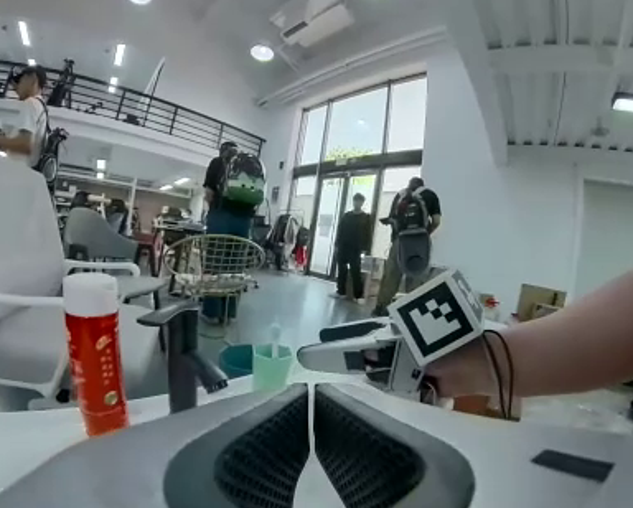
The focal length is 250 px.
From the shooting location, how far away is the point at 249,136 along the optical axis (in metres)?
5.922

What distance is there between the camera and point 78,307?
7.11 inches

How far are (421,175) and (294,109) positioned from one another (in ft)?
12.017

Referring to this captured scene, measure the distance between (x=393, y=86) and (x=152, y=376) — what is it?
586.0cm

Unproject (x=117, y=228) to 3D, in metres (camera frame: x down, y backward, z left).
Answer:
(-0.272, -2.064, 1.971)

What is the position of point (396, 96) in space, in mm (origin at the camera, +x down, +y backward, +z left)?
(-3168, -4466, -1621)

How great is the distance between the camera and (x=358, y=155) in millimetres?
4938

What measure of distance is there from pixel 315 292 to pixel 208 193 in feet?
8.018

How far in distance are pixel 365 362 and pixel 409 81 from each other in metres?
5.669

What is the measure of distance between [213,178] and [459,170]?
3414mm

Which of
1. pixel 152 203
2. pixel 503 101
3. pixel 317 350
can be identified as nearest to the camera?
pixel 317 350

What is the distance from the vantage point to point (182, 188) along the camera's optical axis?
5.891 m

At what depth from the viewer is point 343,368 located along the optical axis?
0.249 m

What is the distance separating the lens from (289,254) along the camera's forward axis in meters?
5.162

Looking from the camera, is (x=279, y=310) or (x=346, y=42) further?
(x=346, y=42)

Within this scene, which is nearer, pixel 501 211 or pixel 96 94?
pixel 501 211

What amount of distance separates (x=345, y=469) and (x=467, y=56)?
240.5 cm

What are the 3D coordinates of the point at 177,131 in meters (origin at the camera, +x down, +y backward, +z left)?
(-2.853, -4.926, 3.155)

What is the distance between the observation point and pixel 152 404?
0.292m

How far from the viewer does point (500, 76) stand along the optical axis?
5.793ft

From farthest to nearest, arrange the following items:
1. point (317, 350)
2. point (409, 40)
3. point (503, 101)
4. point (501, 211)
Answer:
point (409, 40)
point (501, 211)
point (503, 101)
point (317, 350)

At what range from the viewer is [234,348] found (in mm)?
965
